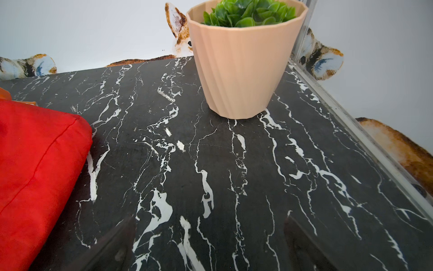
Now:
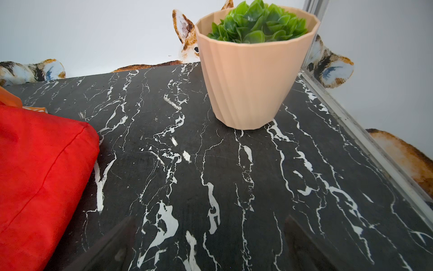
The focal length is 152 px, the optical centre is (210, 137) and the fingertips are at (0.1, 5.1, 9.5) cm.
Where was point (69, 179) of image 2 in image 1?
[62, 170]
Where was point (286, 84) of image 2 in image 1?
[276, 71]
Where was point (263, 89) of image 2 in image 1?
[255, 75]
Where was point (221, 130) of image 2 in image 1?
[215, 120]
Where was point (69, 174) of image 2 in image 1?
[61, 165]
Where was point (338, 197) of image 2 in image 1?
[328, 179]
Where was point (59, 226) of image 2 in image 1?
[52, 215]
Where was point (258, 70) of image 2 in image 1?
[248, 55]
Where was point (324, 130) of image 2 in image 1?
[315, 118]
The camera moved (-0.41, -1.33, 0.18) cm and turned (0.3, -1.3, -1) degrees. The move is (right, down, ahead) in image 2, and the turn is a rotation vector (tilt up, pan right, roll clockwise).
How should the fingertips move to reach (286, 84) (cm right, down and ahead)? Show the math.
In image 1: (276, 71)
Lens distortion: small, but non-square pixels can throw off triangulation
Depth ≈ 17.4 cm
Right of the camera ≈ 8.7 cm
Down from the camera ≈ -5.6 cm
From the fingertips = (right, down, depth) - fingertips = (8.7, -5.6, 17.4) - (0.1, 5.1, 9.5) = (8.6, -10.7, 7.9) cm
Would closing now pinch that exact spot? no
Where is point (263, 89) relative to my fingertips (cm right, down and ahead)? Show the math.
In image 1: (255, 75)
Lens distortion: small, but non-square pixels can throw off triangulation
Depth ≈ 16.9 cm
Right of the camera ≈ 6.0 cm
Down from the camera ≈ -5.0 cm
From the fingertips = (right, down, depth) - fingertips = (6.0, -5.0, 16.9) - (0.1, 5.1, 9.5) = (5.9, -10.1, 7.4) cm
Would closing now pinch that exact spot? no
